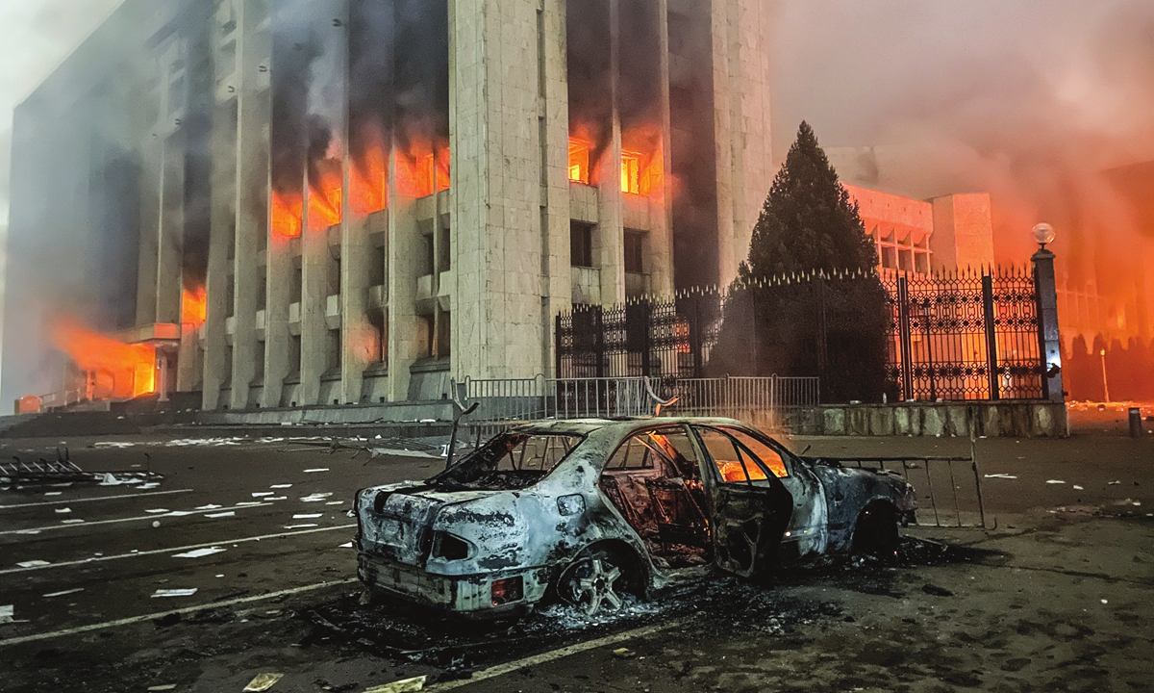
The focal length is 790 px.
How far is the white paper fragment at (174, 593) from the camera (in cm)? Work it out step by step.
Endpoints: (153, 593), (196, 591)
Actual size ≈ 30.2 cm
Size in the image = √((196 − 153)² + (593 − 591)²) = 43 px
Depth = focal length × actual size / size in the image = 790 × 30.2 / 43 = 554.8 cm
